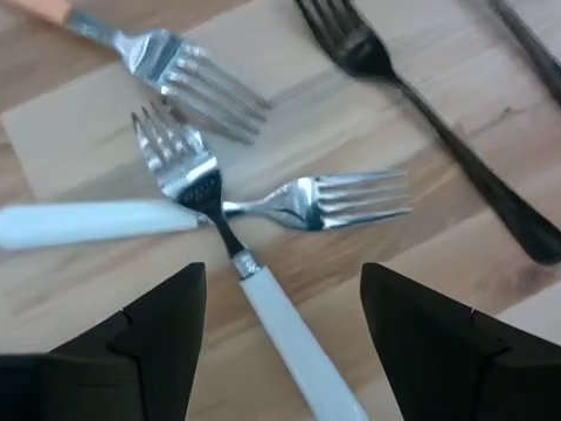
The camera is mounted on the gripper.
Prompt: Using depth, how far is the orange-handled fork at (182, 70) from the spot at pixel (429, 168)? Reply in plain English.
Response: Roughly 116 millimetres.

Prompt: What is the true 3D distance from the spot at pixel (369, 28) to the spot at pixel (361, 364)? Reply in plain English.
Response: 146 millimetres or so.

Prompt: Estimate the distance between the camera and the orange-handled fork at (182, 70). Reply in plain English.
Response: Its depth is about 160 millimetres.

